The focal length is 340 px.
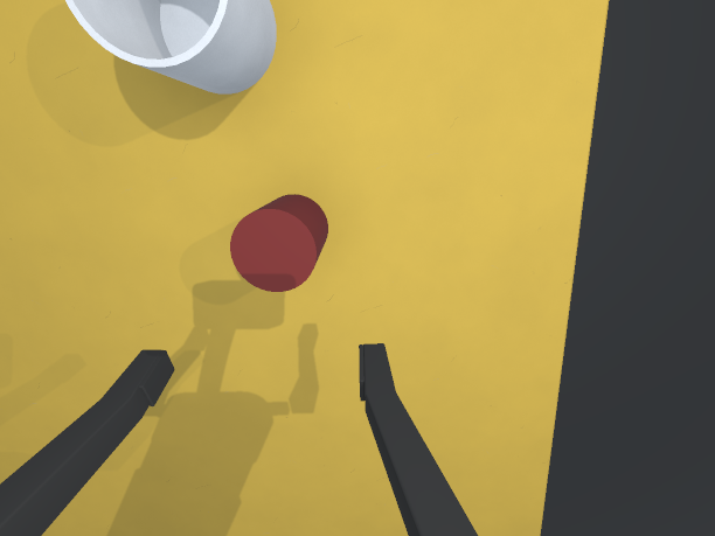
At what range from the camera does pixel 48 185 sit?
0.240m

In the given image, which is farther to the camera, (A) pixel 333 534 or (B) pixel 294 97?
(A) pixel 333 534

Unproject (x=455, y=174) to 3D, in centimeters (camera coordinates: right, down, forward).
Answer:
(6.6, -6.3, 23.1)

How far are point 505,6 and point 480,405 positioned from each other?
28.7 cm

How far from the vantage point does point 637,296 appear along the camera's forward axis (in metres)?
1.251

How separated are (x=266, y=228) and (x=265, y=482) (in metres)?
0.275

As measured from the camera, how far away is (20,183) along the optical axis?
9.45 inches

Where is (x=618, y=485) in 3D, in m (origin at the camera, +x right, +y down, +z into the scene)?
(1.194, 0.994, 1.554)

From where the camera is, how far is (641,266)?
3.985 ft

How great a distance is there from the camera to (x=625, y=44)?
3.278ft

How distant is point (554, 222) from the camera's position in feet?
0.789

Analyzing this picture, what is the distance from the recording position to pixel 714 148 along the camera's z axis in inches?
42.67

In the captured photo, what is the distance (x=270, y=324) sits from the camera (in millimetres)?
272

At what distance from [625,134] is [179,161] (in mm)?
1324

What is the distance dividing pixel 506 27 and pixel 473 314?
18.9cm

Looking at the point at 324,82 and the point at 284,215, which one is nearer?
the point at 284,215

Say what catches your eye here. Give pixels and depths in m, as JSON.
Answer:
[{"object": "cylinder", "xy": [279, 243], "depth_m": 0.185}]

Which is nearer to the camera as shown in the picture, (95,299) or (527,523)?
(95,299)
